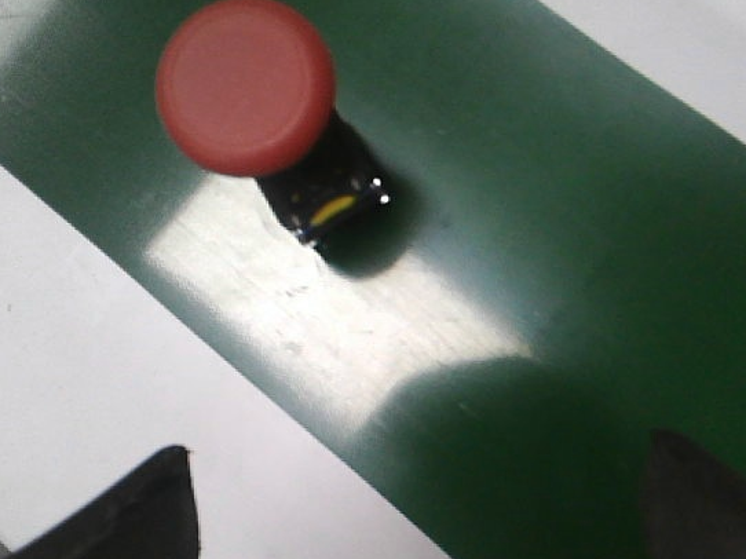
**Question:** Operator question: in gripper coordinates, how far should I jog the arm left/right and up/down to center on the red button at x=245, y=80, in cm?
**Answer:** Go 3.5 centimeters left and 6.6 centimeters up.

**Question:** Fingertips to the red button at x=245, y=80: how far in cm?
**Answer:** Estimated at 8.3 centimeters.

